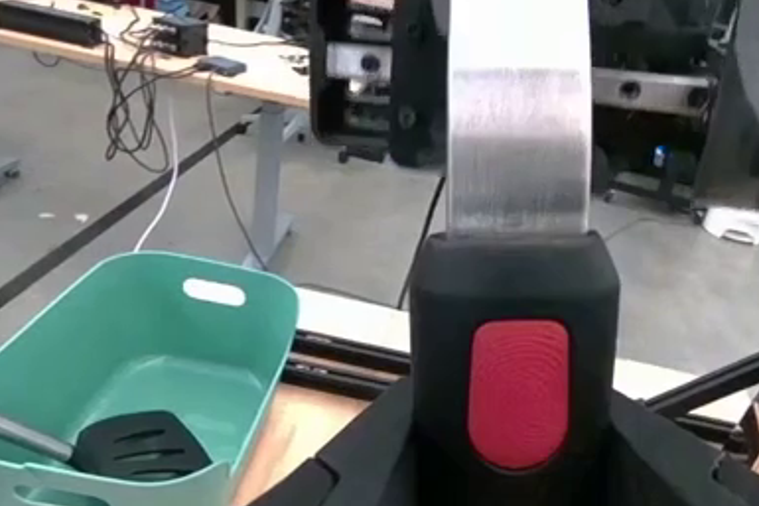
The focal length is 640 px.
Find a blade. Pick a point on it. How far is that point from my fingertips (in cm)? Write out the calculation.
Where the fingertips would meet: at (502, 412), depth ≈ 11.0 cm
Blade: at (519, 65), depth ≈ 7.7 cm
Forward = object depth - fingertip depth = 7.7 - 11.0 = -3.3 cm
Right of the fingertips ≈ -0.1 cm
Down from the fingertips ≈ -4.8 cm
Straight-line distance = sqrt(forward^2 + right^2 + down^2) = sqrt((-3.3)^2 + (-0.1)^2 + (-4.8)^2) = 5.8 cm
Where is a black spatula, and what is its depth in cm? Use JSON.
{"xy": [137, 445], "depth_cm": 53.0}
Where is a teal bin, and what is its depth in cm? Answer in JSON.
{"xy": [164, 335], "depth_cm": 63.8}
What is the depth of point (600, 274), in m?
0.076
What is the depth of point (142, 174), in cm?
293.3
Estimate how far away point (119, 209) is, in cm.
263.7
